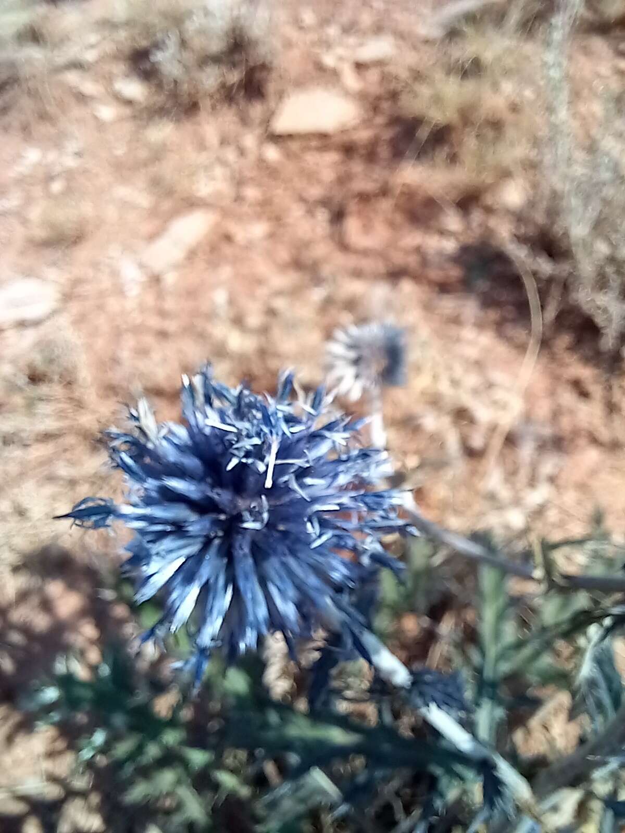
In camera coordinates, the spiky flower head near <248, 515> has a depth of 0.15 meters.
Of pixel <406, 594> and the thistle stem near <451, 724>, the one with the larger depth is pixel <406, 594>.
The estimated distance from the spiky flower head near <248, 515> to the thistle stem near <451, 724> is 0.05 meters.
In camera coordinates, pixel <270, 553> has a depth of 0.15 meters.
The actual distance between pixel <151, 511> and pixel <406, 594> is close to 0.07 meters.
The camera depth at pixel <151, 511> is 0.15 meters.
